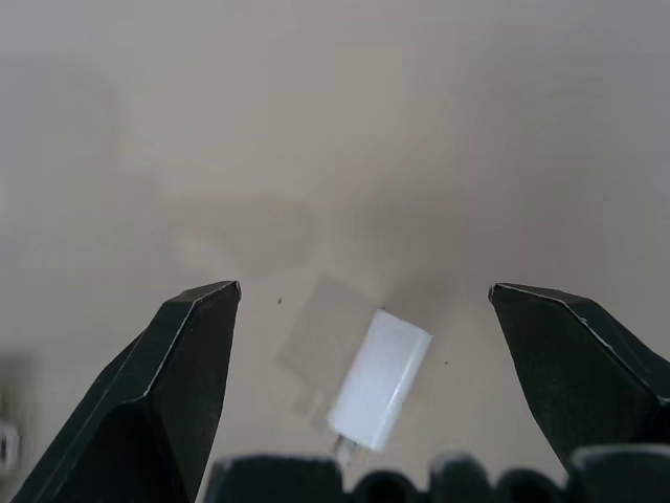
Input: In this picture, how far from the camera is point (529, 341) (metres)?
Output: It's about 0.087m away.
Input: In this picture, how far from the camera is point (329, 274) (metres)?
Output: It's about 0.180m away.
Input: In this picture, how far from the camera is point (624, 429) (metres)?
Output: It's about 0.062m away.
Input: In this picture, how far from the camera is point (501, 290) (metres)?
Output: It's about 0.100m away.
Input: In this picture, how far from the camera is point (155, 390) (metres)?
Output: It's about 0.059m away.
